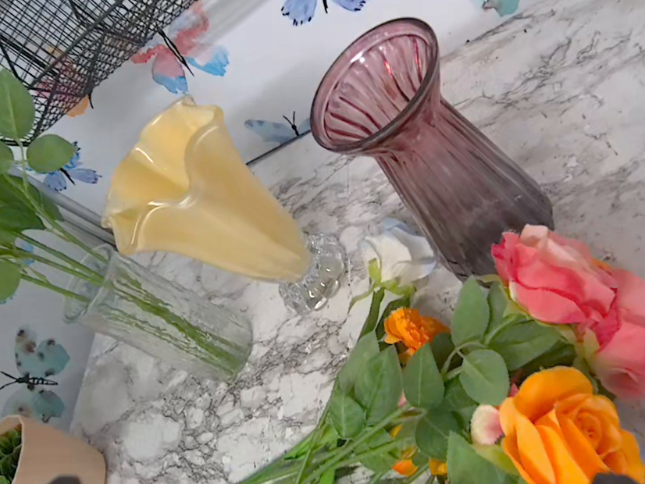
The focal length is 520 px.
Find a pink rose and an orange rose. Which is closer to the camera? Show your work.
Pink rose: at (558, 282), depth ≈ 33.0 cm
Orange rose: at (568, 442), depth ≈ 27.1 cm
Depths: 27.1 < 33.0
Closer to the camera: orange rose
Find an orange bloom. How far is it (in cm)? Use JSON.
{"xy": [418, 325], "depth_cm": 44.6}
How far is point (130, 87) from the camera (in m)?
0.739
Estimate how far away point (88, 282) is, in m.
0.506
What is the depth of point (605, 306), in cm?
33.2
